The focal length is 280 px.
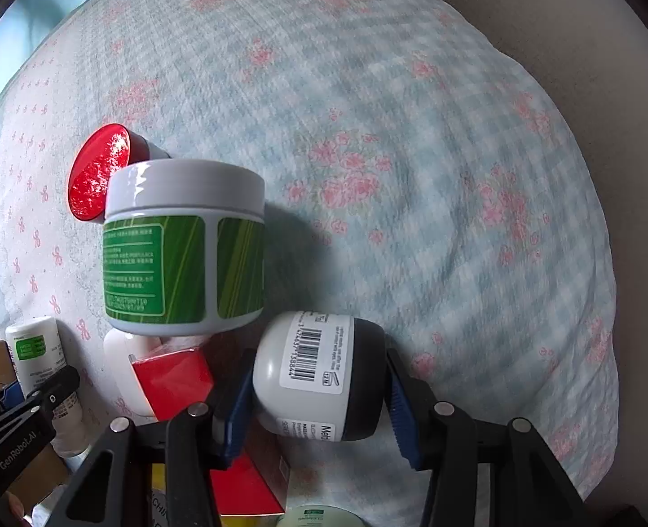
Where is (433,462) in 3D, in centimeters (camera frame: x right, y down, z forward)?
(3.1, 5.4, 5.7)

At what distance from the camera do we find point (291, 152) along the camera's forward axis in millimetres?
131

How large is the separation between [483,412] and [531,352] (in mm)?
47

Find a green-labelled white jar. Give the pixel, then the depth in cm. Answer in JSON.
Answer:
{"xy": [183, 243], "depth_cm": 7.4}

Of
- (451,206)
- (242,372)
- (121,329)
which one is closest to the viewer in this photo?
(121,329)

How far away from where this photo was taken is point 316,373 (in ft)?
0.283

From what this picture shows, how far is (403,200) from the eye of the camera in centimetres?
13.0

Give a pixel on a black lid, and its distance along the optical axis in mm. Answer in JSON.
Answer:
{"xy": [367, 379], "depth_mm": 87}

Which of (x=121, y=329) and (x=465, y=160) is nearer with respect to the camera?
(x=121, y=329)

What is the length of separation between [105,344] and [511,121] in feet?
0.943

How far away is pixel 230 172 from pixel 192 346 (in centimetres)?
6.9

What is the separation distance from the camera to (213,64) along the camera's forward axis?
0.433ft

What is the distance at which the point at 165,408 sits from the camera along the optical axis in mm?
97

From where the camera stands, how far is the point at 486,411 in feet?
0.415

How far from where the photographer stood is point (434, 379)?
0.421 feet

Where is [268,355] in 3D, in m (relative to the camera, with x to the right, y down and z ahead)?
(-0.019, 0.032, 0.091)

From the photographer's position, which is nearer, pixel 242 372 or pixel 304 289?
pixel 242 372

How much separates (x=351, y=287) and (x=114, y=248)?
10.2cm

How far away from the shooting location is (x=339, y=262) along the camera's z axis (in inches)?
5.13
